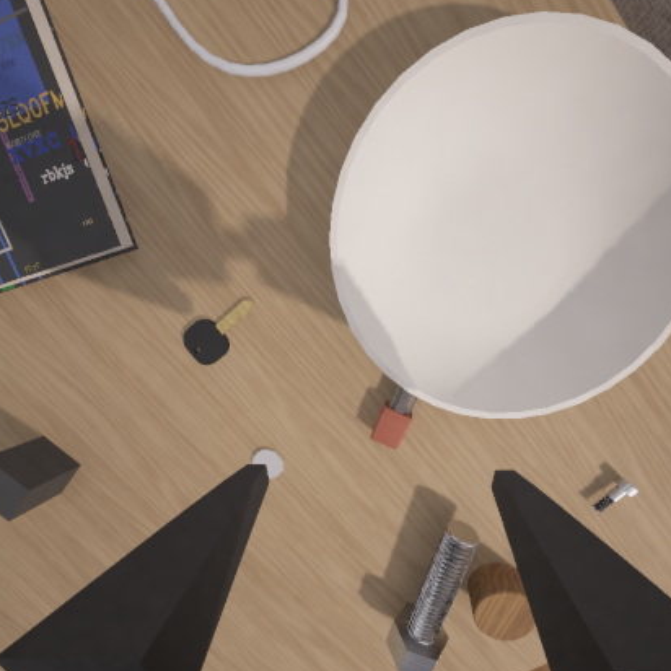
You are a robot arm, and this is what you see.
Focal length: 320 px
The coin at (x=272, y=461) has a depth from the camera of 19.3 cm.
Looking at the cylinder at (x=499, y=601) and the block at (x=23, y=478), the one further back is the block.
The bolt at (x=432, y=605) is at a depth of 15.2 cm.
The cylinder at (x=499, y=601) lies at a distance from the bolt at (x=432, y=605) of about 3.8 cm.
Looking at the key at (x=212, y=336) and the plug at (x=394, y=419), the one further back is the key.
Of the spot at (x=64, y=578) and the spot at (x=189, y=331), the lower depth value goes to the spot at (x=189, y=331).
